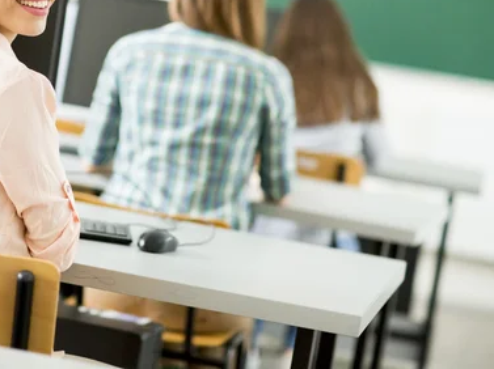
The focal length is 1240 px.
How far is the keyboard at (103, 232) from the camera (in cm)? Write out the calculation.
Endpoints: (79, 229), (132, 237)
Actual size ≈ 11.0 cm
Size in the image = √((132 - 79)² + (237 - 229)²) = 54 px
Distance = focal length × actual size / size in the image = 1240 × 11.0 / 54 = 252.6 cm
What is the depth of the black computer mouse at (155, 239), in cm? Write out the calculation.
Endpoints: (136, 242), (178, 242)
Actual size ≈ 8.4 cm
Size in the image = 178 - 136 = 42 px
Distance = focal length × actual size / size in the image = 1240 × 8.4 / 42 = 248.0 cm
